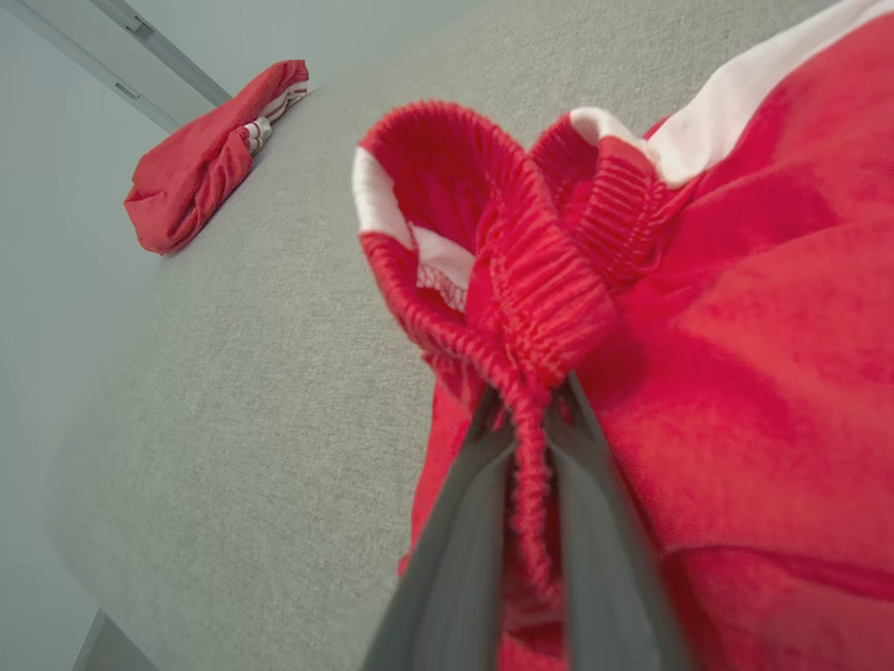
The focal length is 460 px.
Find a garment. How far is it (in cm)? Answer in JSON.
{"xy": [194, 169], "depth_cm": 39.1}
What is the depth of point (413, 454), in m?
0.163
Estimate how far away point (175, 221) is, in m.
0.396
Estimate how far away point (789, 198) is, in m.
0.096
